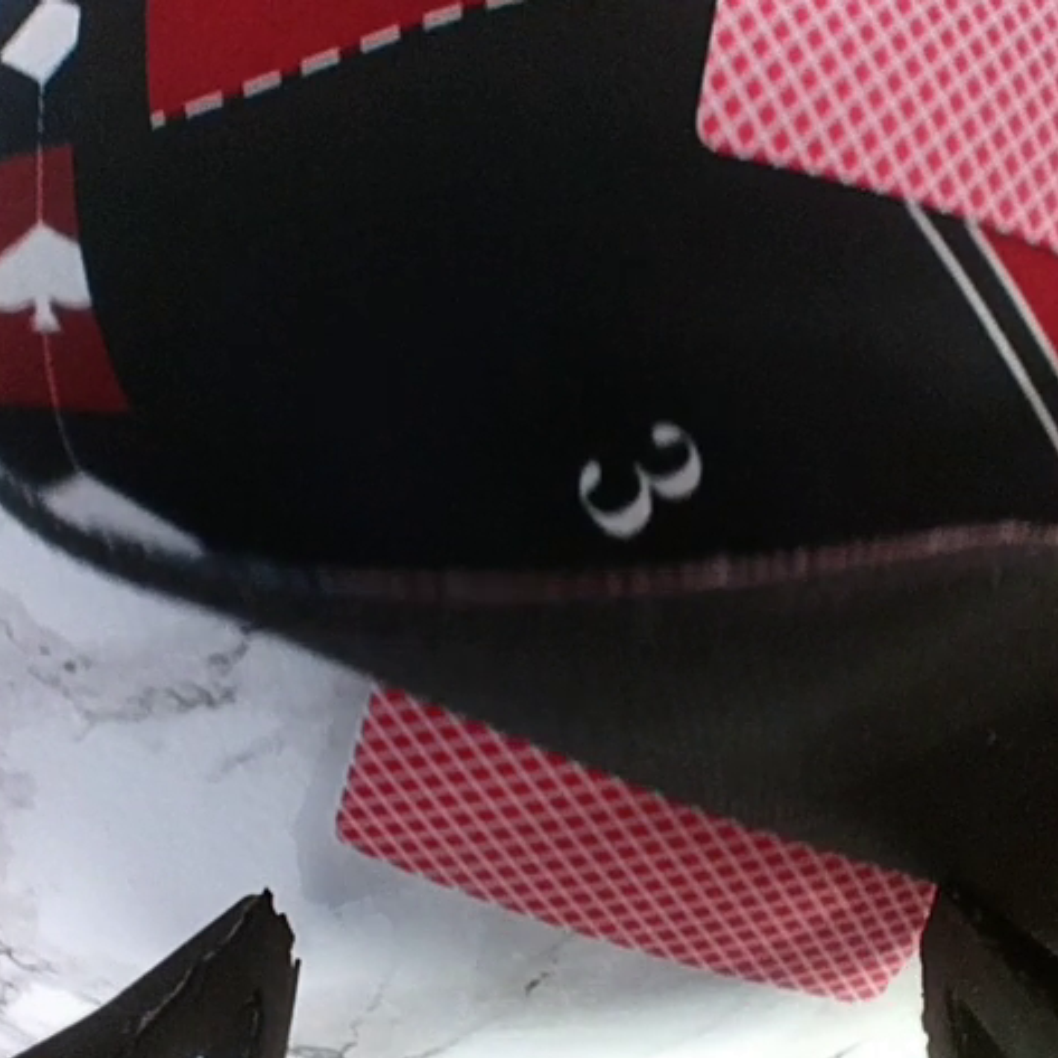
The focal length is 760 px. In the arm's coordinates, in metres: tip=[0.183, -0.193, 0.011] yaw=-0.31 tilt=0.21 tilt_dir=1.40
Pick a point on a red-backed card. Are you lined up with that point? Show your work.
Red-backed card: at (466, 806)
Where the gripper would land: (606, 920)
Error right in the picture ~ -0.018 m
Error up in the picture ~ 0.020 m
Picture right, in the arm's axes = (cos(yaw), sin(yaw)) = (cos(-0.31), sin(-0.31)) = (0.952, -0.305)
Picture up, in the arm's axes = (-sin(yaw), cos(yaw)) = (0.305, 0.952)
Move = error right * picture right + error up * picture up = -0.018 * (0.952, -0.305) + 0.020 * (0.305, 0.952) = (-0.011, 0.025) m
Target = tip + move = (0.183, -0.193) + (-0.011, 0.025) = (0.172, -0.168) m
Distance to move = sqrt((-0.011)**2 + 0.025**2) = 0.027 m
Lined up (within 0.02 m)? 0.027 >= 0.02, so no
